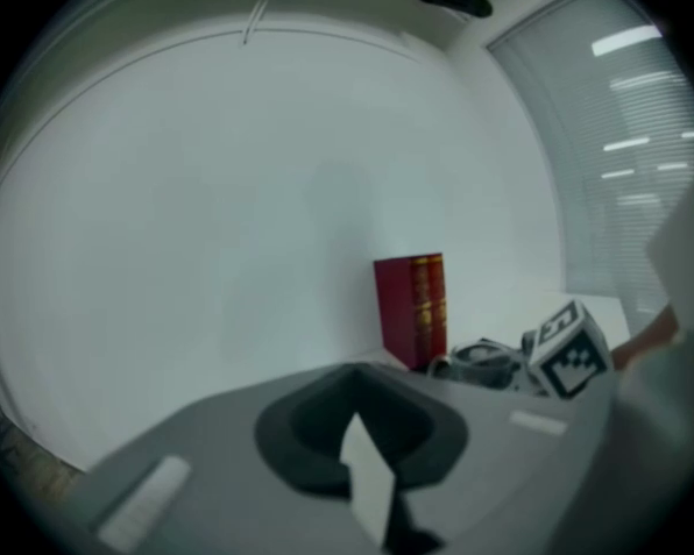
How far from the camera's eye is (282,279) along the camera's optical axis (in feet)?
1.361

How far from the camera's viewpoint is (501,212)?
0.706m

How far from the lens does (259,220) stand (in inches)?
15.39

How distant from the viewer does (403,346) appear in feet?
1.293

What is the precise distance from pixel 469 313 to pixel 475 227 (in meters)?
0.370

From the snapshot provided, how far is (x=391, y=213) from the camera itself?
1.648 ft

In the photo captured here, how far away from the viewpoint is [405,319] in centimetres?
37.0

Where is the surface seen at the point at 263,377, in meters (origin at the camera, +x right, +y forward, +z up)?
(-0.221, 0.404, -0.264)

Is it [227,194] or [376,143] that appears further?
[376,143]

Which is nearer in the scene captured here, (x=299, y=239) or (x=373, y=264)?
(x=299, y=239)

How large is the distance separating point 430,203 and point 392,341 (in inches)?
18.73

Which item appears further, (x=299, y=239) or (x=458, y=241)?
(x=458, y=241)

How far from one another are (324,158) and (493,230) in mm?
811

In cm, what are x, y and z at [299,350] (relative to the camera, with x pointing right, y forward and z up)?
(-12.4, 43.3, -19.2)

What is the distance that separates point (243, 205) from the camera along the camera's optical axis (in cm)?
37.7

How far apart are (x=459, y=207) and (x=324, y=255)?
1.876ft

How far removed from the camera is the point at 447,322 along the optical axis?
0.593m
